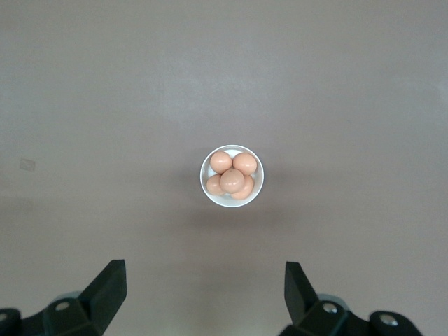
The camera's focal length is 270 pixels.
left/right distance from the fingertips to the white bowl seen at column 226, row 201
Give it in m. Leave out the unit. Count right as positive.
0.016
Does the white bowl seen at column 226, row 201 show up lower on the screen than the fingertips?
no
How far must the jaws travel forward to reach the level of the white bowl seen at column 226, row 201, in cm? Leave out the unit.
36.1
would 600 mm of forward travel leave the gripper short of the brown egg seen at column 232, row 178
no
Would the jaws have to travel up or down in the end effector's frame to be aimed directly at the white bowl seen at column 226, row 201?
down
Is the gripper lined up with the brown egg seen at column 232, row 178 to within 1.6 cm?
no
